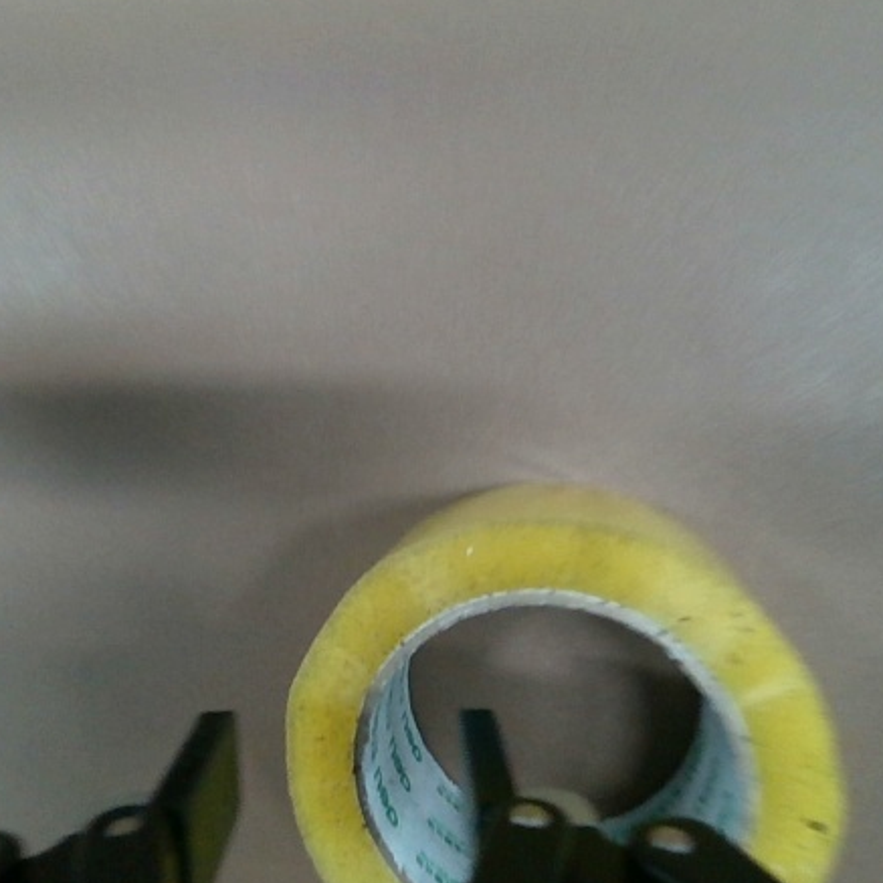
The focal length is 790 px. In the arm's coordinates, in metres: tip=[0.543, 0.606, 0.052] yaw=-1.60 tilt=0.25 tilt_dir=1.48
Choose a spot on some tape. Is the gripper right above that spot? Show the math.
Tape: at (556, 580)
Going straight down, the gripper lands at: (356, 733)
Offset right in the picture: about 0.043 m
Offset up in the picture: about 0.036 m
Picture right, in the arm's axes = (cos(yaw), sin(yaw)) = (cos(-1.60), sin(-1.60)) = (-0.029, -1.000)
Picture up, in the arm's axes = (-sin(yaw), cos(yaw)) = (1.000, -0.029)
Move = offset right * picture right + offset up * picture up = 0.043 * (-0.029, -1.000) + 0.036 * (1.000, -0.029) = (0.035, -0.044) m
New position = tip + move = (0.543, 0.606) + (0.035, -0.044) = (0.578, 0.562) m
Distance to move = sqrt(0.035^2 + (-0.044)^2) = 0.056 m
Lined up (within 0.02 m)? 0.056 >= 0.02, so no
